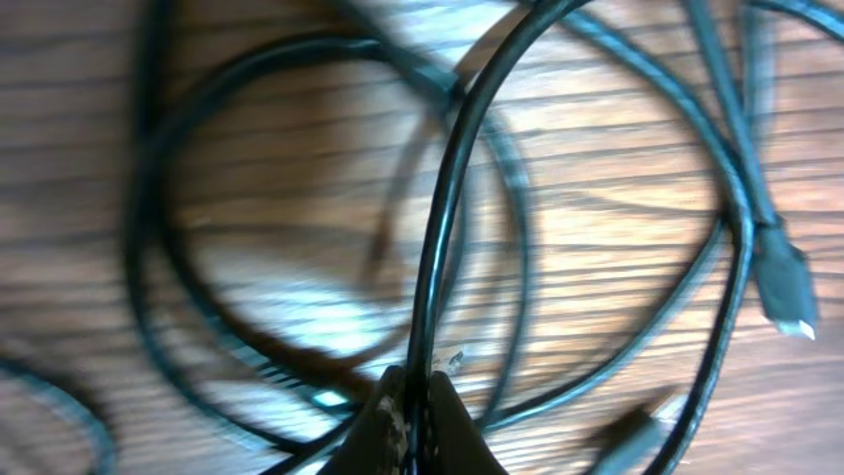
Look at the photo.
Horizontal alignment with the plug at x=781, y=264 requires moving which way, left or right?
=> Right
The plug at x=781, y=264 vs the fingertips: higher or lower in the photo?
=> Higher
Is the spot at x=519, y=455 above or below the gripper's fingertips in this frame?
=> Below
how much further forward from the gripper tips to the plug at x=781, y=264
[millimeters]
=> 41 mm
